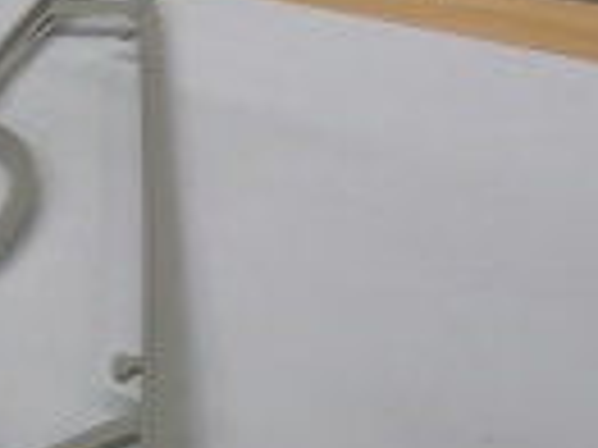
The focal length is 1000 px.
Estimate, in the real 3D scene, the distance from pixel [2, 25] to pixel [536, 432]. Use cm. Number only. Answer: 35.9
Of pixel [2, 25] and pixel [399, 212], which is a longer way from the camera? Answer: pixel [2, 25]
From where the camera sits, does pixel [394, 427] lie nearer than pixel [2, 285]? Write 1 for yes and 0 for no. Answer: 1
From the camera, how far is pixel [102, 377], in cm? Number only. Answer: 31.5
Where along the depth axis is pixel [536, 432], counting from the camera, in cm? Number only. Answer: 29.3
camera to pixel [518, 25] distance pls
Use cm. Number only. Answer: 51.0
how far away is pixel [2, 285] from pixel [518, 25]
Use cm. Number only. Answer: 29.3
